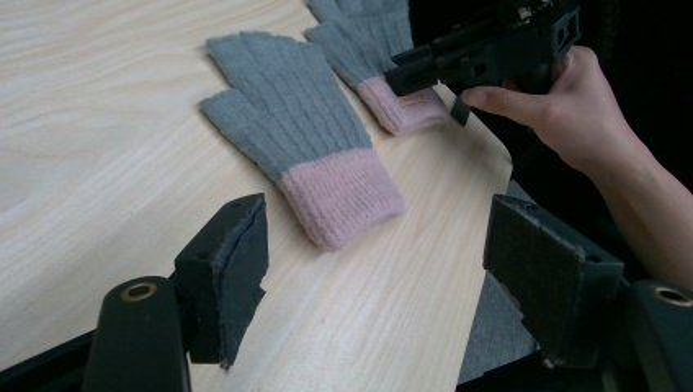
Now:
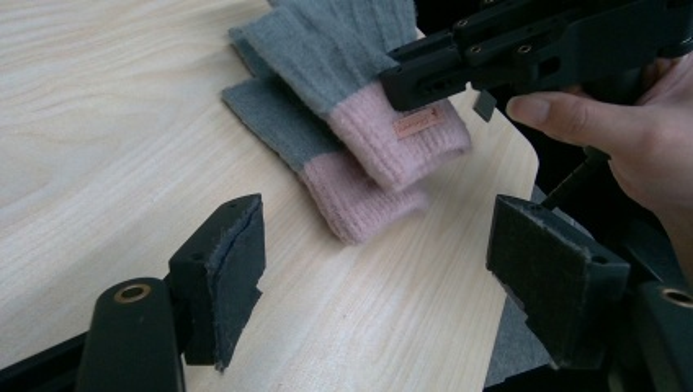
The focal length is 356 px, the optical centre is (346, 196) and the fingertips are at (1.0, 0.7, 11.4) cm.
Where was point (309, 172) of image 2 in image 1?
[287, 181]
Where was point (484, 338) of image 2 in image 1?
[458, 338]
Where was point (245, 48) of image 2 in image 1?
[223, 58]
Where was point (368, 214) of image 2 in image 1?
[344, 222]
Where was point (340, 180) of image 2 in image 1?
[318, 189]
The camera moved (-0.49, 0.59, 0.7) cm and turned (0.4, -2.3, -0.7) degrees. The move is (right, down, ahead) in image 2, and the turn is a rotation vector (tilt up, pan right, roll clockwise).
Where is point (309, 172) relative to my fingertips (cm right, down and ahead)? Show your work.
In image 1: (287, 181)
Lens distortion: small
Without the rotation = (287, 181) rotated by (-0.4, 2.3, 0.7) degrees = (302, 183)
Shift in y = 183 - 172 = 11 px
Pixels from centre = 183 - 196 = -13 px
Depth = (focal length * move down - pixels from centre * move ahead) / shift = (356 * 0.59 - (-13) * 0.7) / 11 = (210.04 - (-9.1)) / 11 = 219.14 / 11 = 19.9 cm
Right of the camera = (x - centre x) * depth / focal length = (309 - 346) * 19.9 / 356 = -2.1 cm
Down from the camera = (y - centre y) * depth / focal length = (172 - 196) * 19.9 / 356 = -1.3 cm
From the fingertips = (right, down, depth) - fingertips = (-2.1, -1.3, 19.9) - (1.0, 0.7, 11.4) = (-3.1, -2.0, 8.5) cm
If I closed now, would that point be between the fingertips? no
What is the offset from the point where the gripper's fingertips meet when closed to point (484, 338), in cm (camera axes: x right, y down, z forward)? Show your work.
In image 1: (458, 338)
Lens distortion: small
Without the rotation = (458, 338) rotated by (-0.4, 2.3, 0.7) degrees = (472, 344)
Shift in x = 472 - 484 = -12 px
Pixels from centre = 472 - 346 = 126 px
Depth = (focal length * move right - pixels from centre * move ahead) / shift = (356 * (-0.49) - 126 * 0.7) / (-12) = (-174.44 - 88.2) / (-12) = -262.64 / (-12) = 21.9 cm
Right of the camera = (x - centre x) * depth / focal length = (484 - 346) * 21.9 / 356 = 8.5 cm
Down from the camera = (y - centre y) * depth / focal length = (338 - 196) * 21.9 / 356 = 8.7 cm
From the fingertips = (right, down, depth) - fingertips = (8.5, 8.7, 21.9) - (1.0, 0.7, 11.4) = (7.5, 8.0, 10.5) cm
If I closed now, would that point be between the fingertips? no
